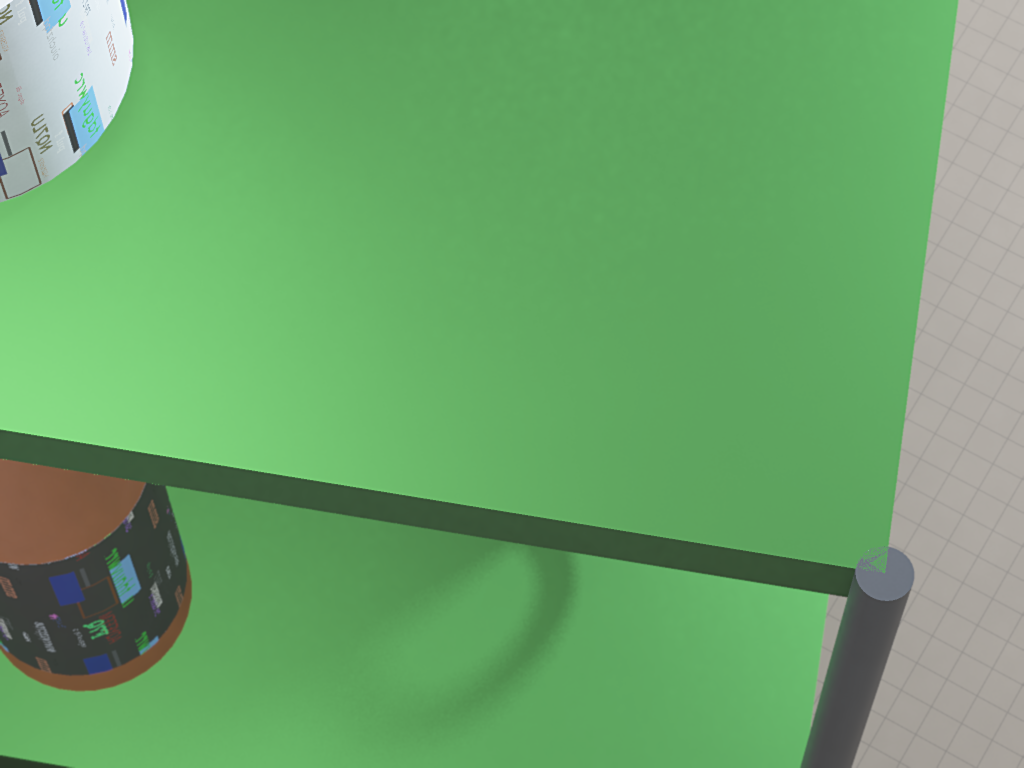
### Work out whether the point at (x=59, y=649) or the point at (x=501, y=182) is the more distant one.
the point at (x=59, y=649)

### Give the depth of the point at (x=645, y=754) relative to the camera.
86.6 centimetres

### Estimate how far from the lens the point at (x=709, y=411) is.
63.0 centimetres

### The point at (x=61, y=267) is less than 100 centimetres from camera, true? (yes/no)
yes

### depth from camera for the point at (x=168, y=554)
84.1 centimetres

